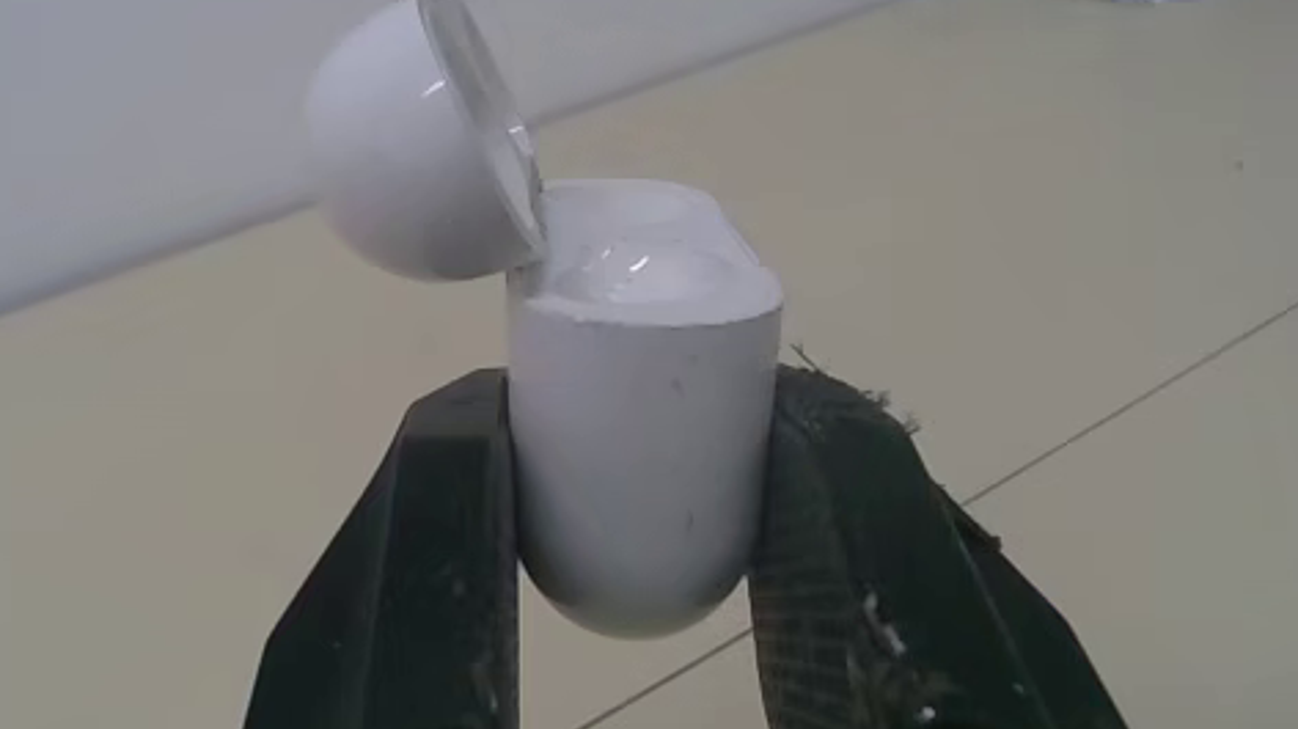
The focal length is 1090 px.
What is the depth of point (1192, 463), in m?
0.287
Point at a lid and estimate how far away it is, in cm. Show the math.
Pixel: (424, 171)
Opposite edges: (382, 13), (453, 278)
Span in the image = sqrt((453 - 382)^2 + (278 - 13)^2) = 274 px
True span ≈ 2.0 cm
Distance = focal length * true span / span in the image = 1090 * 2.0 / 274 = 8.0 cm
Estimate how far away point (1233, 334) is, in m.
0.339
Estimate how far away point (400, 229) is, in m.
0.077
